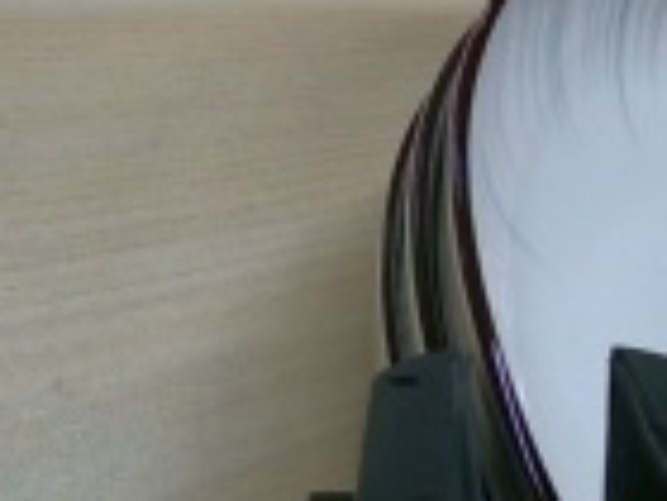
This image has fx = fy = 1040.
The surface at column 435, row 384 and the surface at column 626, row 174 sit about 4.3 inches from each other.
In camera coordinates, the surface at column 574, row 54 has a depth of 7.3 inches.
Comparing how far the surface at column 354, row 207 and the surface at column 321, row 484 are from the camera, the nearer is the surface at column 321, row 484.
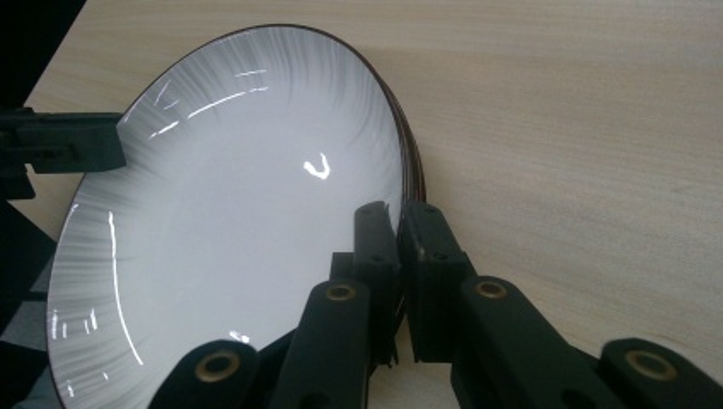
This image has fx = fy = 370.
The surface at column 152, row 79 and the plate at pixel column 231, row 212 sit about 7.3 inches from each other.
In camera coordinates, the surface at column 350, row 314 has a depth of 2.5 inches.
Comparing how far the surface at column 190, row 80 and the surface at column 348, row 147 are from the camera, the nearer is the surface at column 348, row 147.
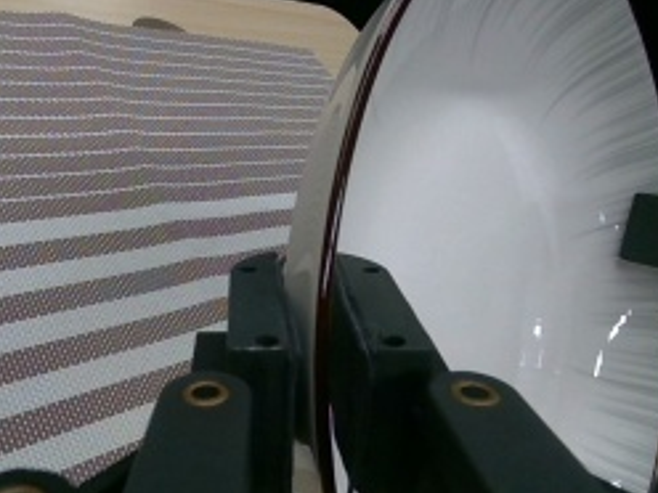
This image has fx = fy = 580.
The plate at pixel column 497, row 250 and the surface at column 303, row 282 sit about 4.6 inches from each other.
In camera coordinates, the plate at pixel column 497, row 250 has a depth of 7.6 inches.
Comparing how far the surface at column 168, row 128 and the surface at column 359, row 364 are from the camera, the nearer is the surface at column 359, row 364.
